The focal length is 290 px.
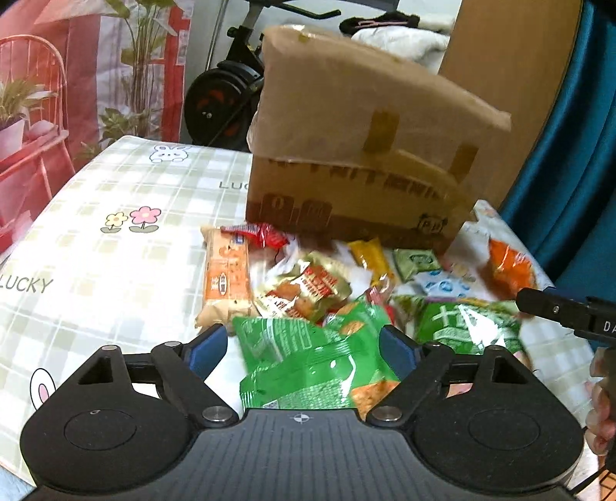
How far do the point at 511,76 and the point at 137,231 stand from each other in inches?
33.03

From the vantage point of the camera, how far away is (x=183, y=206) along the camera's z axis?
345 mm

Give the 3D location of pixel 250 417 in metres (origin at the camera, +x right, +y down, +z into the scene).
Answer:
(-0.013, 0.035, 0.058)

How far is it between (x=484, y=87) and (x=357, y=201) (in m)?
0.56

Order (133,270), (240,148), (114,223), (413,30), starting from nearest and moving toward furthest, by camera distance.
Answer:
(133,270) < (114,223) < (413,30) < (240,148)

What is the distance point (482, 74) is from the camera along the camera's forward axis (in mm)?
499

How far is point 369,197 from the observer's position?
31.8cm

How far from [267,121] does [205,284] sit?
0.530 feet

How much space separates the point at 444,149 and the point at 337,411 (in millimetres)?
296

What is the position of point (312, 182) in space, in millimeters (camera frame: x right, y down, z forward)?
(6, -85, 302)

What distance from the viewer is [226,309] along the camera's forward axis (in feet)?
0.73

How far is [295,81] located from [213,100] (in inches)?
46.18

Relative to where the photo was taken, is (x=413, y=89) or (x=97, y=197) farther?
(x=97, y=197)

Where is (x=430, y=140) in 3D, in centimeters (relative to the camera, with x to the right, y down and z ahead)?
(12.9, -12.6, 26.1)

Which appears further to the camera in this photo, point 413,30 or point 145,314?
point 413,30

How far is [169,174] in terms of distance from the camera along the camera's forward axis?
39.5cm

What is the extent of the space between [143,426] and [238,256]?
8.83 inches

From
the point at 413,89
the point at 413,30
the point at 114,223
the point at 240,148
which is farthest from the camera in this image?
the point at 240,148

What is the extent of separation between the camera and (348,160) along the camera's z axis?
11.15 inches

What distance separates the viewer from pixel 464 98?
224 mm

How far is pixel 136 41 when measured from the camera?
0.59 m

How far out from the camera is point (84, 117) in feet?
1.95

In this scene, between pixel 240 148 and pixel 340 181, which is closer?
pixel 340 181
